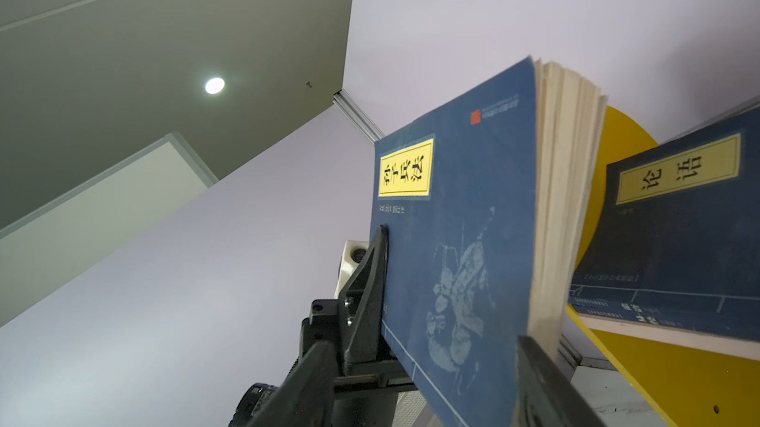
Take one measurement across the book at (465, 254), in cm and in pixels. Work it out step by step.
Actual span ≈ 13.2 cm
Opposite edges: (434, 411), (501, 73)
Span in the image = √((501 − 434)² + (411 − 73)²) = 345 px
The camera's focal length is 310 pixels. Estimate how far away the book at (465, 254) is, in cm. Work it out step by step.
Distance from the camera = focal length × actual span / span in the image = 310 × 13.2 / 345 = 11.9 cm
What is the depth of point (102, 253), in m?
0.77
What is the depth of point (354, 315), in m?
0.22
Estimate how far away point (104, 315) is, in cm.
59.3
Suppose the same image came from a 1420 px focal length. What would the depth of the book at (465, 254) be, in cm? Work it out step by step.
Distance from the camera = focal length × actual span / span in the image = 1420 × 13.2 / 345 = 54.3 cm
